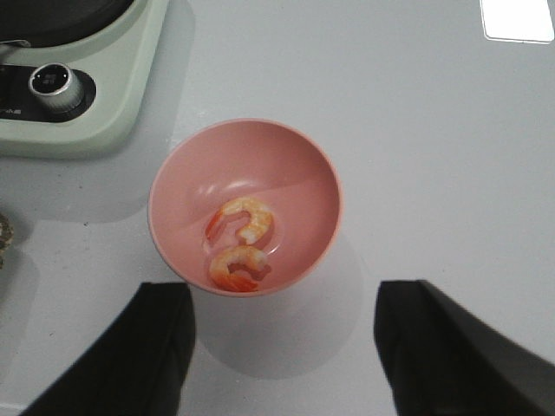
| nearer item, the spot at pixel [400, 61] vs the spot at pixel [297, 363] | the spot at pixel [297, 363] |
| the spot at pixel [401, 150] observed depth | 382 mm |
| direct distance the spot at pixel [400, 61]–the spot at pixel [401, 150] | 104 mm |
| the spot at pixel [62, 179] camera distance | 373 mm |
